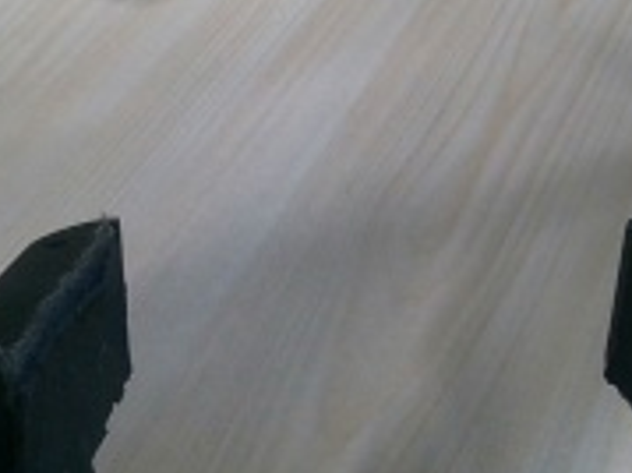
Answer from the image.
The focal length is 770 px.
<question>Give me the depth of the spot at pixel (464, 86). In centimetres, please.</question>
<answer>21 centimetres</answer>
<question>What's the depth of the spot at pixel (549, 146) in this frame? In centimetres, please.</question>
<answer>20 centimetres</answer>
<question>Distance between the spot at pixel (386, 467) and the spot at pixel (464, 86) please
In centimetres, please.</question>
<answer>11 centimetres</answer>
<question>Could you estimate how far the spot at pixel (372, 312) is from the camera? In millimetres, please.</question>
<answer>174 millimetres</answer>
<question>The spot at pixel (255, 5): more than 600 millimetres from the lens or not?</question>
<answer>Nope</answer>
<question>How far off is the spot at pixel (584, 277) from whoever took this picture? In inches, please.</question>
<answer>7 inches</answer>
